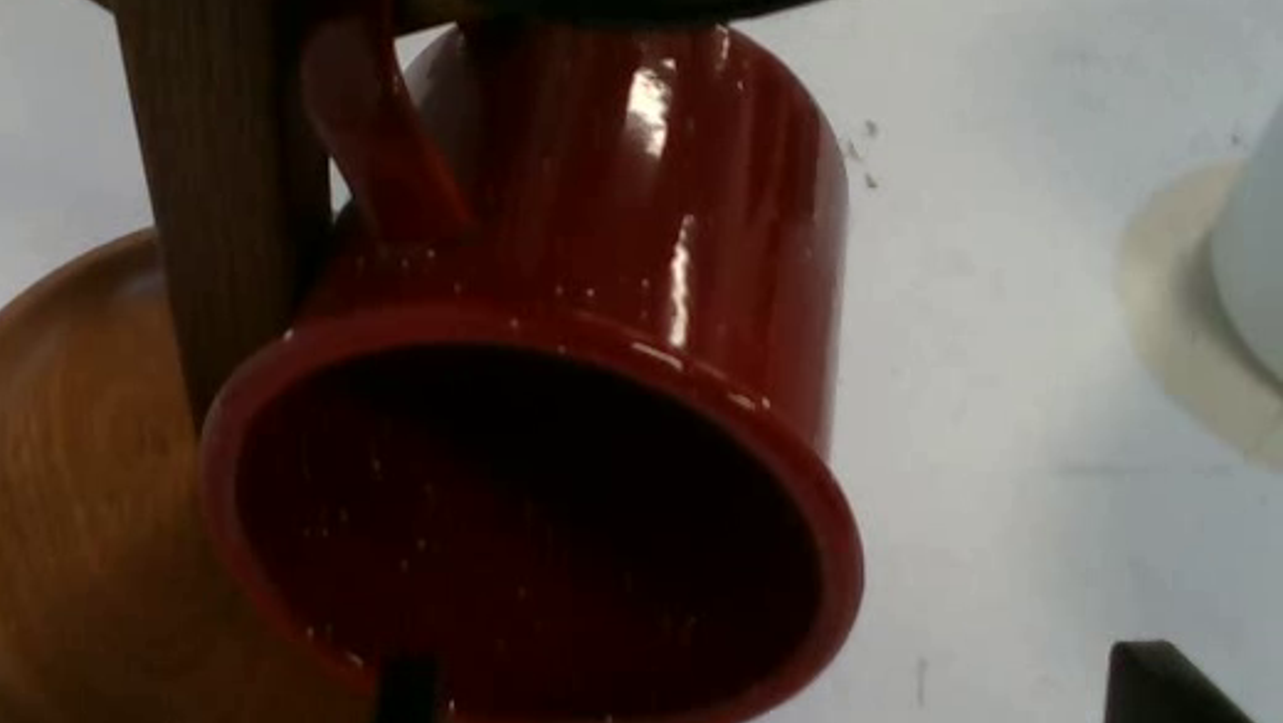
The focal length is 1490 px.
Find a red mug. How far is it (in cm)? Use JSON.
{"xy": [524, 452], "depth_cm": 28.4}
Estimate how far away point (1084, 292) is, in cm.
37.4
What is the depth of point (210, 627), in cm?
28.7
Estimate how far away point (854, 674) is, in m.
0.308
